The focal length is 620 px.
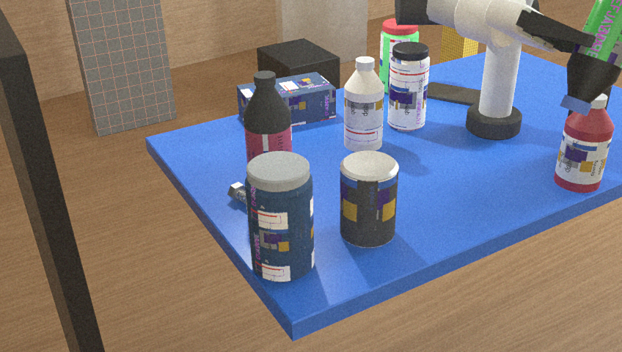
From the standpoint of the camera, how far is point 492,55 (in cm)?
101.7

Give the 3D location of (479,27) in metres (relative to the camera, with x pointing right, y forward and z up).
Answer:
(0.198, 0.731, 0.175)

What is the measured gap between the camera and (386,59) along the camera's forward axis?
1.206 m

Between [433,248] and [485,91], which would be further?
[485,91]

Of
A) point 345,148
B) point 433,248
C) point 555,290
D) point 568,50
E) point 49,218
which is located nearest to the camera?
point 49,218

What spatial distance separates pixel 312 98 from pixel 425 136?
21.2cm

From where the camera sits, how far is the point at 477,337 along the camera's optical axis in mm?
1619

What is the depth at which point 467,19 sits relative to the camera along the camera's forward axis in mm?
739

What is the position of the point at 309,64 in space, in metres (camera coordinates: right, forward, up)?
(-0.008, 2.606, 0.466)

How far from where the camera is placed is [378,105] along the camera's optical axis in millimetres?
1004

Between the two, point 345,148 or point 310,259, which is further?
point 345,148

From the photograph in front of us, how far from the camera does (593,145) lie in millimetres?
877

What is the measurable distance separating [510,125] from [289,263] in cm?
51.7

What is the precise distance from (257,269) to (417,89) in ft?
1.533

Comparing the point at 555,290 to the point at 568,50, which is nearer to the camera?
the point at 568,50

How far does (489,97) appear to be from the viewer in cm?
105.2

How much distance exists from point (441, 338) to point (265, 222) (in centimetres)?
105.8

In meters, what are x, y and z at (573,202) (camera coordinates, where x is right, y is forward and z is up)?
(0.380, 0.897, -0.038)

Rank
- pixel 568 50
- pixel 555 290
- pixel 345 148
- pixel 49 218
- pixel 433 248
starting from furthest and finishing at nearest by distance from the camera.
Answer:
pixel 555 290, pixel 345 148, pixel 433 248, pixel 568 50, pixel 49 218

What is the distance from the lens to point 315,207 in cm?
89.8

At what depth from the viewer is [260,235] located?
72.3 centimetres

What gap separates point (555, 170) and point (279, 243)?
47.3 centimetres

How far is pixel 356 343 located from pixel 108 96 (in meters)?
1.586
